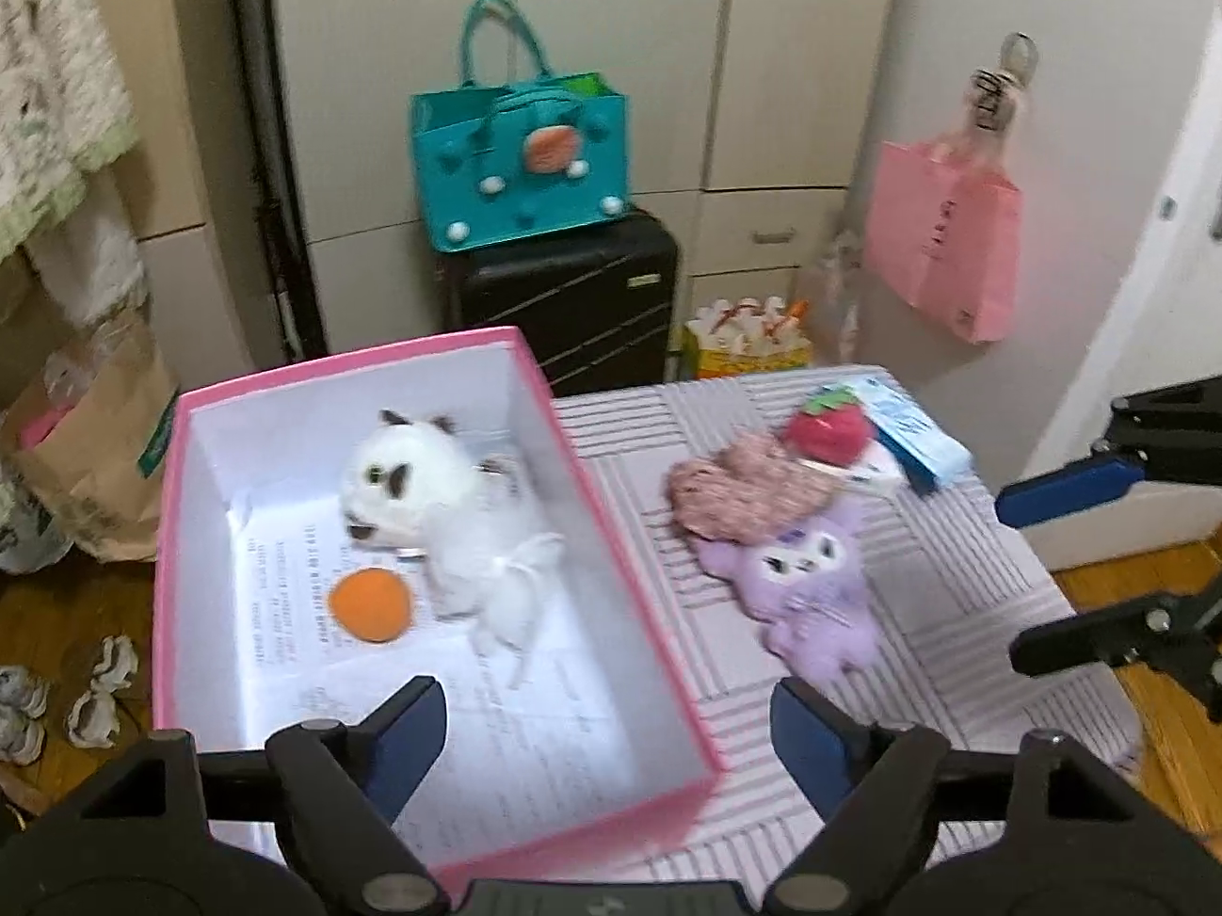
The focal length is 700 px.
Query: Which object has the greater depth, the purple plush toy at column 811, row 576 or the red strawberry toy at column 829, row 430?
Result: red strawberry toy
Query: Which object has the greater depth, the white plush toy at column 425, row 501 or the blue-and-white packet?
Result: blue-and-white packet
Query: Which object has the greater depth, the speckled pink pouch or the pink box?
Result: speckled pink pouch
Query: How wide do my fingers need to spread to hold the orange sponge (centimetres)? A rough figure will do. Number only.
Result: 4
